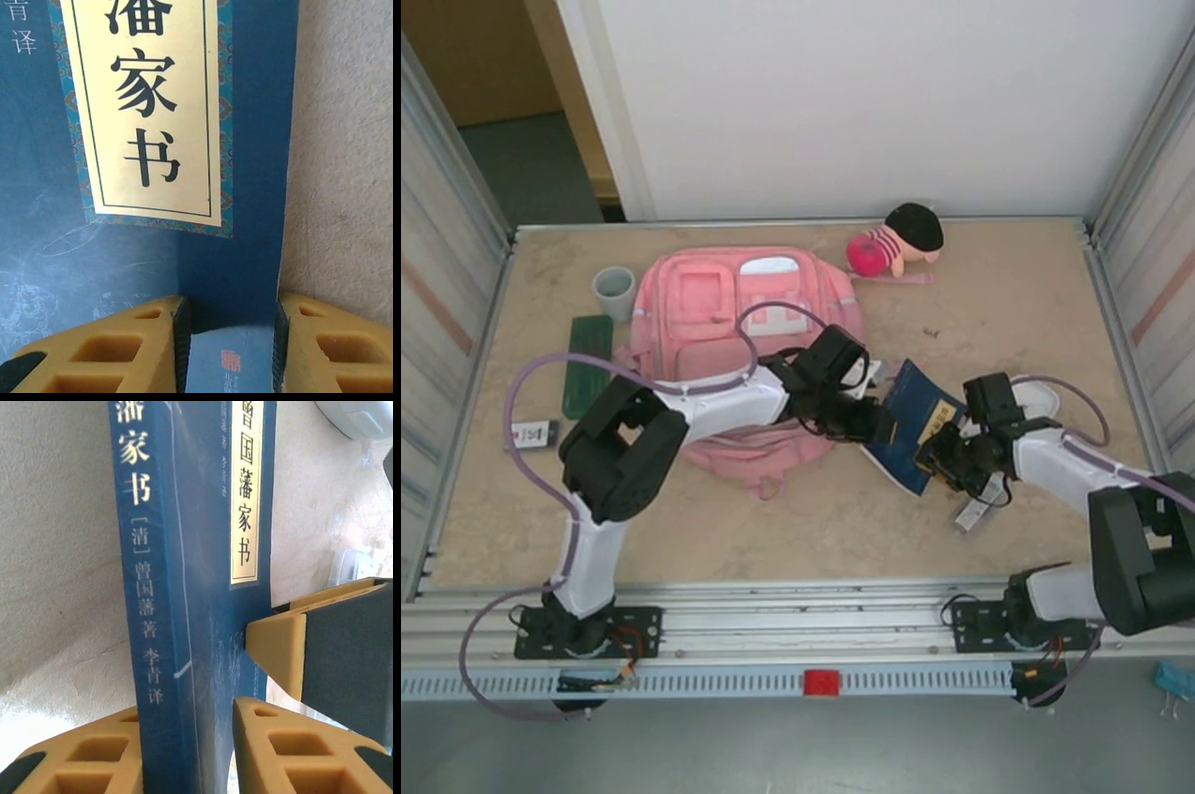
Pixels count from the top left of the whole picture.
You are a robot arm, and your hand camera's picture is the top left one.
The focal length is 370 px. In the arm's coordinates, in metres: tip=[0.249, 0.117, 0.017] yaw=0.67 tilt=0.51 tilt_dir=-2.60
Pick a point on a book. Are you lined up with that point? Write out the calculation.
Book: pixel (119, 190)
Where the gripper would land: (236, 318)
Offset right in the picture ≈ -0.023 m
Offset up in the picture ≈ 0.035 m
Picture right, in the arm's axes = (cos(yaw), sin(yaw)) = (cos(0.67), sin(0.67)) = (0.784, 0.621)
Picture up, in the arm's axes = (-sin(yaw), cos(yaw)) = (-0.621, 0.784)
Move = offset right · picture right + offset up · picture up = -0.023 · (0.784, 0.621) + 0.035 · (-0.621, 0.784) = (-0.040, 0.013) m
New position = tip + move = (0.249, 0.117) + (-0.040, 0.013) = (0.209, 0.130) m
Distance to move = √((-0.040)² + 0.013²) = 0.042 m
Lined up (within 0.02 m)? 0.042 ≥ 0.02, so no
